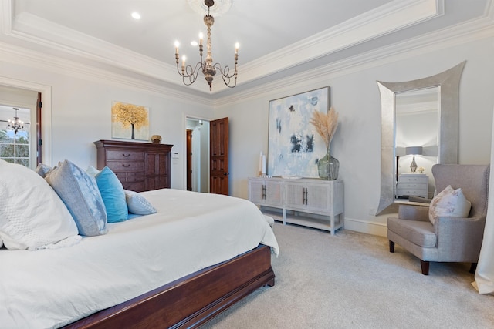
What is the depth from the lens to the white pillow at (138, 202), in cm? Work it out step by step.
Opposite edges: (124, 190), (156, 212)
Physical size parallel to the image plane ≈ 28.6 cm
Size in the image = sqrt((156 - 124)^2 + (212 - 190)^2) = 39 px
Focal length ≈ 220 px
Depth = focal length * physical size / size in the image = 220 * 28.6 / 39 = 161.3 cm
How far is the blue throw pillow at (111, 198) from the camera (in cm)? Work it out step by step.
Opposite edges: (105, 166), (120, 221)
Physical size parallel to the image plane ≈ 37.8 cm
Size in the image = sqrt((120 - 105)^2 + (221 - 166)^2) = 57 px
Depth = focal length * physical size / size in the image = 220 * 37.8 / 57 = 145.9 cm
